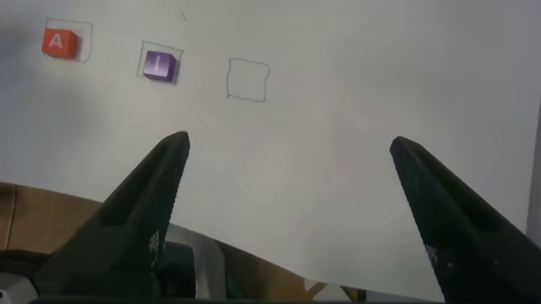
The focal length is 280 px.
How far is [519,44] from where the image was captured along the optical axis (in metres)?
0.344

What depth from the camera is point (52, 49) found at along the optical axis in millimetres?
320

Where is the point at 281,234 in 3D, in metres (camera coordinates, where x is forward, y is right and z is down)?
(0.325, 0.016, 0.094)

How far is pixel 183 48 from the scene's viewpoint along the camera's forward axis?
1.109ft

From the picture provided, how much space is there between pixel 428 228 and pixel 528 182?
1.152 feet

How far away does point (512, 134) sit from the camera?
0.334 meters

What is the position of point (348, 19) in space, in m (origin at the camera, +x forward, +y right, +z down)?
(0.343, 0.101, -0.172)

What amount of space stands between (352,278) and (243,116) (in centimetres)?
23.2

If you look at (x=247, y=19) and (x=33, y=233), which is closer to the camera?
(x=247, y=19)

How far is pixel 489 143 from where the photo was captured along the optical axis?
33.3cm

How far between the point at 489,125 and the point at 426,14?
0.523 ft

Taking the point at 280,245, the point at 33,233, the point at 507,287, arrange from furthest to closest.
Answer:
1. the point at 33,233
2. the point at 280,245
3. the point at 507,287

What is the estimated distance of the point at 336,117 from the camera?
1.099 feet

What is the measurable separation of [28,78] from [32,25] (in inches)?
2.61

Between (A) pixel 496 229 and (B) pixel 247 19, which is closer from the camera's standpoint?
(A) pixel 496 229

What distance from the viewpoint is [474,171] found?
330mm

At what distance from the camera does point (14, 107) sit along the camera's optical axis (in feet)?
1.079

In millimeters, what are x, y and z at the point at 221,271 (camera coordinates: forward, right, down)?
(798, -138, 340)

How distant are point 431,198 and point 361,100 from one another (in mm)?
265

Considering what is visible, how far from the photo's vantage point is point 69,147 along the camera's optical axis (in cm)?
32.7

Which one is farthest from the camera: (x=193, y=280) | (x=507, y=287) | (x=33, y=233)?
(x=33, y=233)

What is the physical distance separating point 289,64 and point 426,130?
0.187m

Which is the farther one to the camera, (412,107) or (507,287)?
(412,107)
